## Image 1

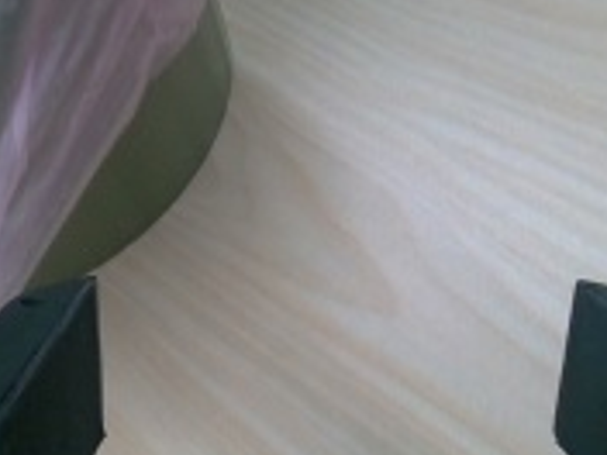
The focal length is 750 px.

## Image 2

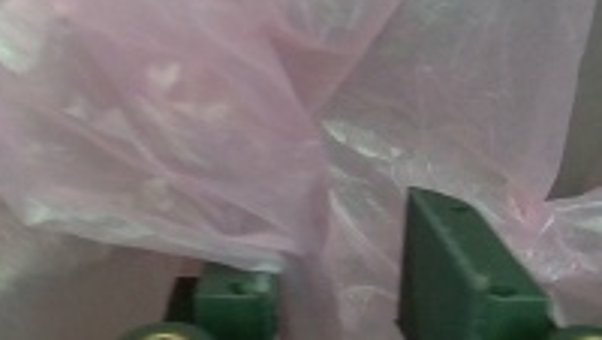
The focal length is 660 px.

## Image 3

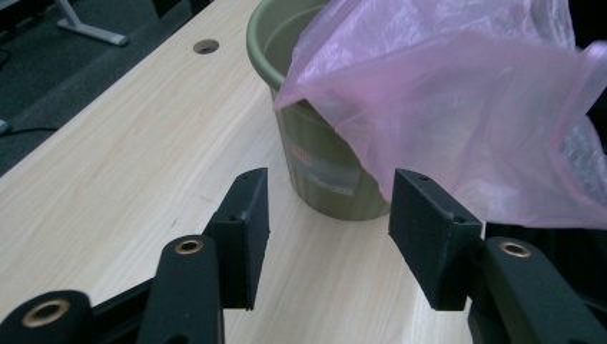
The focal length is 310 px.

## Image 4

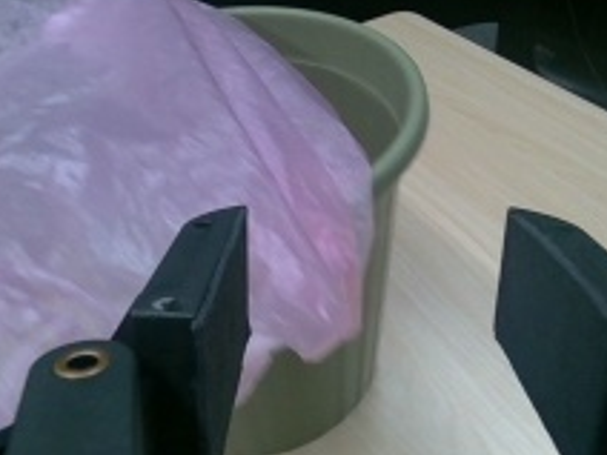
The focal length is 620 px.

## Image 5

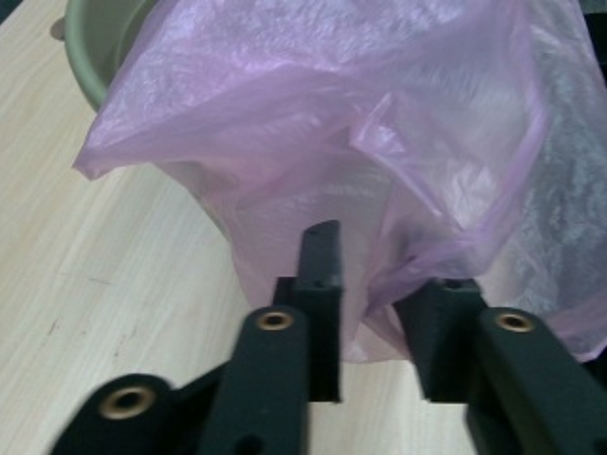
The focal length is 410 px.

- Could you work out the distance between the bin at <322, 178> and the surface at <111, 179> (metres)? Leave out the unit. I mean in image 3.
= 0.296
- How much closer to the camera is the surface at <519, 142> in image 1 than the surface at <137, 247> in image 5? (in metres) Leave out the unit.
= 0.140
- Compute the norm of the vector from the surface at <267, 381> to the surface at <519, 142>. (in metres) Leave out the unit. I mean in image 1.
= 0.101
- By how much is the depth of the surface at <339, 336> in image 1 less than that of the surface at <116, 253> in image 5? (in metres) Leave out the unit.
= 0.159
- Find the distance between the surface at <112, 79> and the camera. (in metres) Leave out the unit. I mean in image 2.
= 0.117
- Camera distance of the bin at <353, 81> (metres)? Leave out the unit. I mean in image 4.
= 0.365
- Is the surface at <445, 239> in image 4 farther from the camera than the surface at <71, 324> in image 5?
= yes
